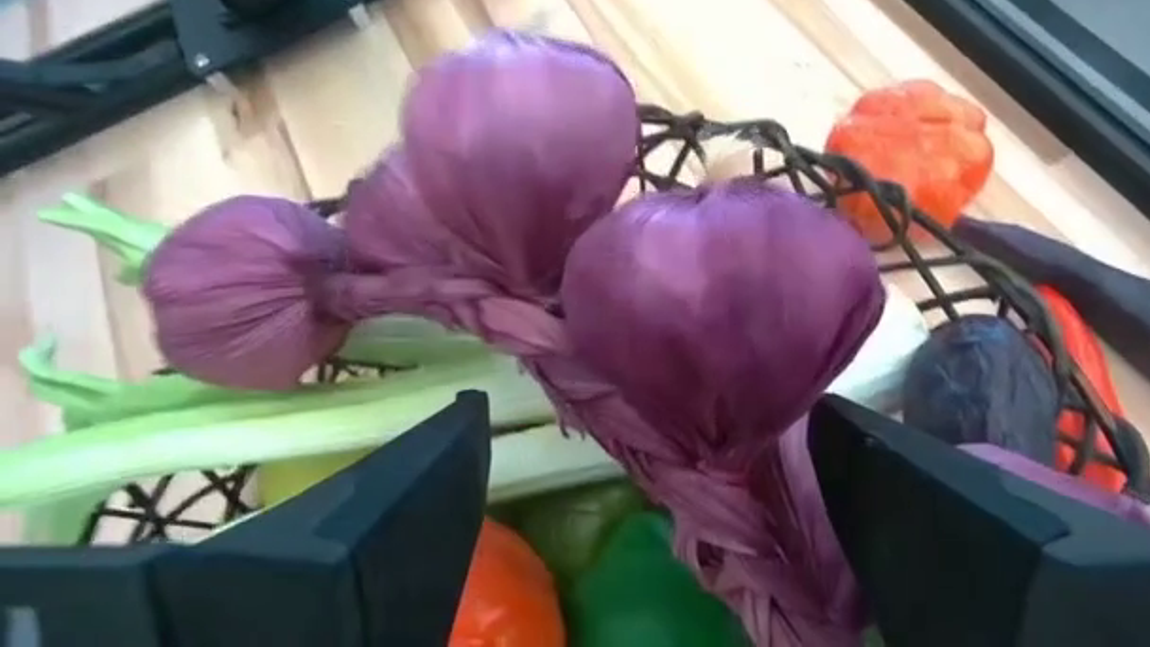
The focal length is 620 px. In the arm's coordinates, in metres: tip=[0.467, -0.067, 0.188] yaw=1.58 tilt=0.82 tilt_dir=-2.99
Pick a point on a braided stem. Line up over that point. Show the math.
Braided stem: pixel (693, 507)
Going straight down, the gripper lands at: (660, 414)
Gap right in the image ≈ 0.005 m
Gap up in the image ≈ -0.015 m
Image right, in the arm's axes = (cos(yaw), sin(yaw)) = (cos(1.58), sin(1.58)) = (-0.009, 1.000)
Image up, in the arm's axes = (-sin(yaw), cos(yaw)) = (-1.000, -0.009)
Move = gap right × image right + gap up × image up = 0.005 × (-0.009, 1.000) + (-0.015) × (-1.000, -0.009) = (0.015, 0.005) m
New position = tip + move = (0.467, -0.067) + (0.015, 0.005) = (0.482, -0.062) m
Distance to move = √(0.015² + 0.005²) = 0.016 m
Already lined up (within 0.02 m)? 0.016 < 0.02, so yes
